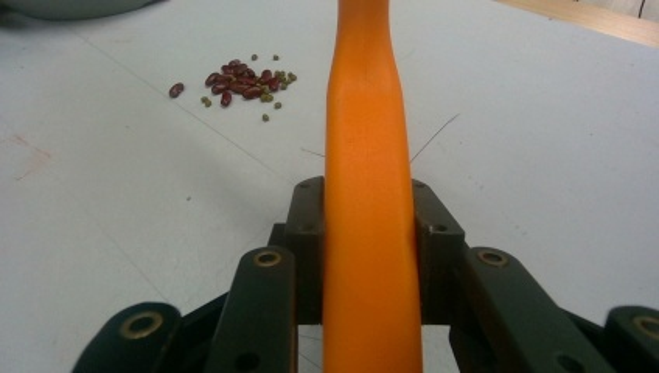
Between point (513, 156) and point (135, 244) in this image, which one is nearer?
point (135, 244)

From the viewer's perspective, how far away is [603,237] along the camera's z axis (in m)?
0.185

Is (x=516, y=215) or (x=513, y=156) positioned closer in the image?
(x=516, y=215)

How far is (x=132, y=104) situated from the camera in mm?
255

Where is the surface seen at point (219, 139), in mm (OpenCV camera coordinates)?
(-75, -32, 233)

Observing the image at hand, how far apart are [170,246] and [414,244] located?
152mm

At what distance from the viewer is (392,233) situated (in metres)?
0.080

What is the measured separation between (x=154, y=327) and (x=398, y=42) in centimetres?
30.1

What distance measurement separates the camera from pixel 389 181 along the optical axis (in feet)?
0.280

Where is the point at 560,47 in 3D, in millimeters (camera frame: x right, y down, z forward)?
(203, -122, 294)

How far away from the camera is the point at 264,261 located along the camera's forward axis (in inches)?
2.80

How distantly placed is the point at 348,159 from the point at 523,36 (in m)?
0.305

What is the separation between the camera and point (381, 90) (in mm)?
96

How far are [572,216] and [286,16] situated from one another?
0.292 metres

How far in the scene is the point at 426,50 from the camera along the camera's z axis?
293 millimetres

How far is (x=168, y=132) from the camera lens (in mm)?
237

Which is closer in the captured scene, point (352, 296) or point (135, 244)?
point (352, 296)
